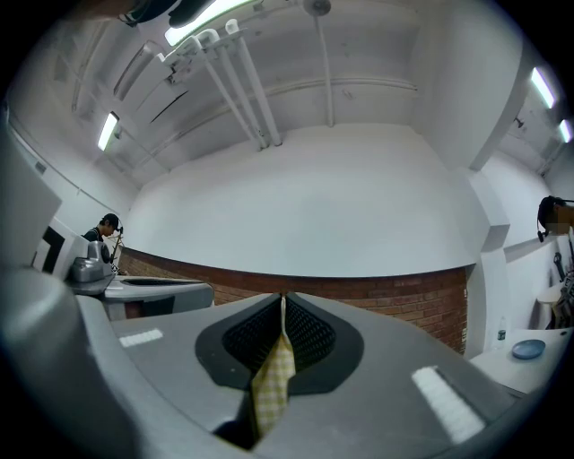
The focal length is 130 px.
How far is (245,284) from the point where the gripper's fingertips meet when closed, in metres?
1.040

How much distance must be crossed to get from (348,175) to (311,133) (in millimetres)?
787

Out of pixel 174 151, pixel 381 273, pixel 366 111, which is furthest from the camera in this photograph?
pixel 174 151

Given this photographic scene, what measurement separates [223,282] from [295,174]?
1139 millimetres

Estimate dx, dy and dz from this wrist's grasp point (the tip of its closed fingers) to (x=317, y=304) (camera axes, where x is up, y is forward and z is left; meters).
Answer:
(-0.001, -0.022, -0.029)

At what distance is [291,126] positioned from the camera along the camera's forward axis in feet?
4.869

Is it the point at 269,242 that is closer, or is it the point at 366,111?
the point at 269,242

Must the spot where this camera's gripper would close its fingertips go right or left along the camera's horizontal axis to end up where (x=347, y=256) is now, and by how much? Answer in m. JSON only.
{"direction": "right", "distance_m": 0.388}

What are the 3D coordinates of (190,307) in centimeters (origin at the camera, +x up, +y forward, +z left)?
(-7.8, 10.2, 9.1)

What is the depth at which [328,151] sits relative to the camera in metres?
1.183

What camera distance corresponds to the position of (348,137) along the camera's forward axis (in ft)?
3.975

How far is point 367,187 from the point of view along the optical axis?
928 millimetres

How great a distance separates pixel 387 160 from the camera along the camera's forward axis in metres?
0.986

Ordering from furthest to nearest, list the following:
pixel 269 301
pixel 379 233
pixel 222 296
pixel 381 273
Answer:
pixel 222 296 > pixel 379 233 > pixel 381 273 > pixel 269 301

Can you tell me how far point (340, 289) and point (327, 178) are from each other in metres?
0.843

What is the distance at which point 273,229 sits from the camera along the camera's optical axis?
0.984 metres

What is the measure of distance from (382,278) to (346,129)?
1548 mm

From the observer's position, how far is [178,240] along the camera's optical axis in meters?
1.231

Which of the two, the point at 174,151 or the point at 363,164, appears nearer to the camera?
the point at 363,164

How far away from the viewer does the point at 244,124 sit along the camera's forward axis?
1160mm

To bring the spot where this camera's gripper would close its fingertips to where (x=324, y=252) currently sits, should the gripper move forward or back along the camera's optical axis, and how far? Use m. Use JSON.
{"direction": "forward", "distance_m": 0.722}

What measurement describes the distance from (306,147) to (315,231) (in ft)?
3.089

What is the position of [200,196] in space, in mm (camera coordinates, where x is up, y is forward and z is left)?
(345, 1412, 992)

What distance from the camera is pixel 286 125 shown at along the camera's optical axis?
1.474 m

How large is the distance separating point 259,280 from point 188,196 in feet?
4.576

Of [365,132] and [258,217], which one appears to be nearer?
[258,217]

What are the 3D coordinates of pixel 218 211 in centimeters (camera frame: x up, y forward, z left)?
(14.7, 122.4, 64.7)
